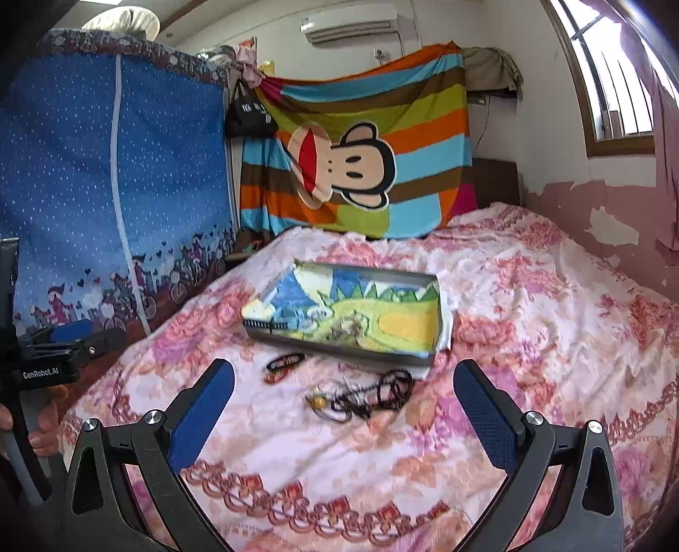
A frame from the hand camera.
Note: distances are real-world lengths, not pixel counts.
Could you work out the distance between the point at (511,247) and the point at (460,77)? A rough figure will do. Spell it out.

Fifty-five inches.

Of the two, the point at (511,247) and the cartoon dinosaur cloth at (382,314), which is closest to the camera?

The cartoon dinosaur cloth at (382,314).

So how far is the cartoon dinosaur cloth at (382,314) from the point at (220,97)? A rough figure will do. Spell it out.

Sixty-two inches.

